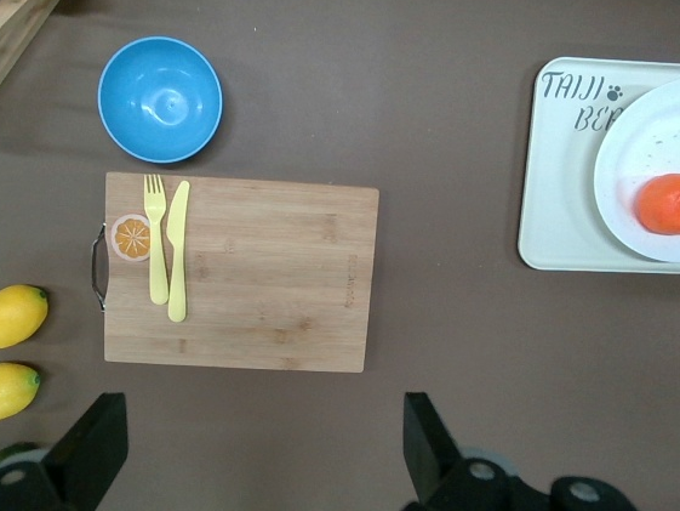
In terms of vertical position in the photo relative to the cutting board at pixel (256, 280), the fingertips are further down.
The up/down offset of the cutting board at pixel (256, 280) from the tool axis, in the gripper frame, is 0.044 meters down.
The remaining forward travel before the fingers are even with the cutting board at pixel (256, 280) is 0.419 meters.
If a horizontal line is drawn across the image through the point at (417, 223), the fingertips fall below it.
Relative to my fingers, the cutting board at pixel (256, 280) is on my left.
